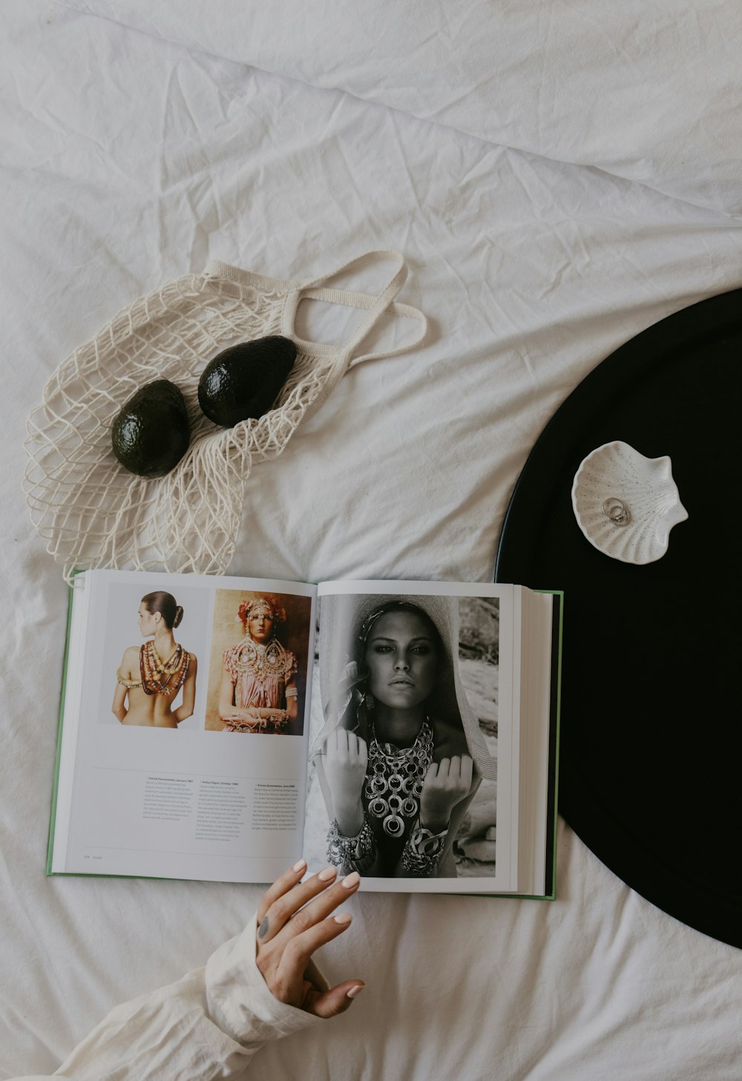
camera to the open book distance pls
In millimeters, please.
1159 mm

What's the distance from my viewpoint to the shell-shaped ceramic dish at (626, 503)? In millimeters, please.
1175 mm

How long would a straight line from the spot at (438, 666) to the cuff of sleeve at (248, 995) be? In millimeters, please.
339 mm

